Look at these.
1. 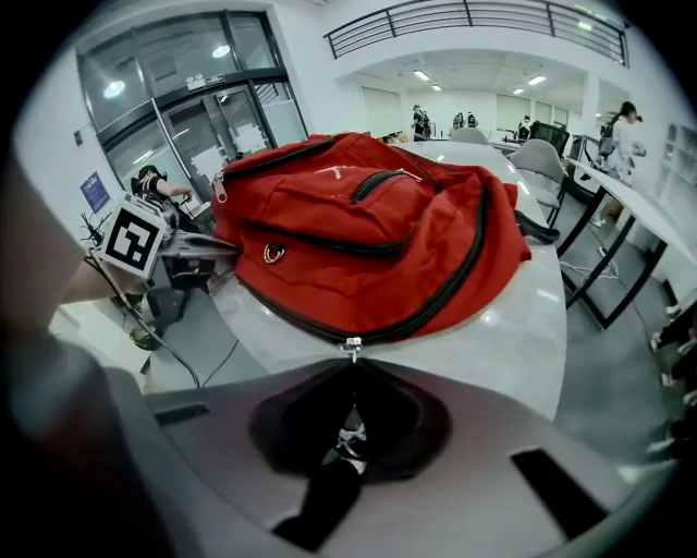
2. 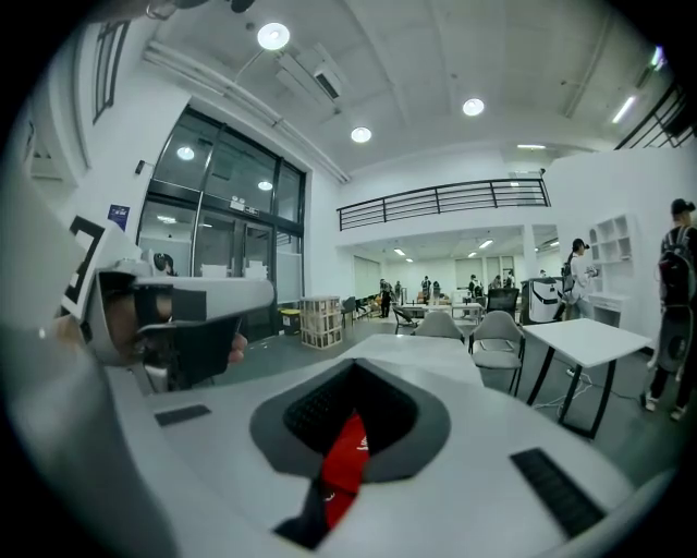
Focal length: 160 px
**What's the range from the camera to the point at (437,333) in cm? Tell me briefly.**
It's about 141.8 cm away.

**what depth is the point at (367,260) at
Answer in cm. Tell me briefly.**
The depth is 634.7 cm.

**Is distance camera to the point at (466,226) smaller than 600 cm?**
Yes.

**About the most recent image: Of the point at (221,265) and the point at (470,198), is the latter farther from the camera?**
Yes.

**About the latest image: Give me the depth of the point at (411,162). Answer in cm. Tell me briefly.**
The camera is 408.2 cm from the point at (411,162).

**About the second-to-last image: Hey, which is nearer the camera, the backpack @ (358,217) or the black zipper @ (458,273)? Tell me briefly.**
The black zipper, it seems.

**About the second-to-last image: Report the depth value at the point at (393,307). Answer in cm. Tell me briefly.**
It's 11.4 cm away.

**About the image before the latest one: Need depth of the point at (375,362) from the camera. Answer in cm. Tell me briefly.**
It's roughly 9.7 cm from the lens.

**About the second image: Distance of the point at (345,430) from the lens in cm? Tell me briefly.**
Around 27.1 cm.

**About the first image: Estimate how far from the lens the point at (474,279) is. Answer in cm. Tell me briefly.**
11.2 cm.

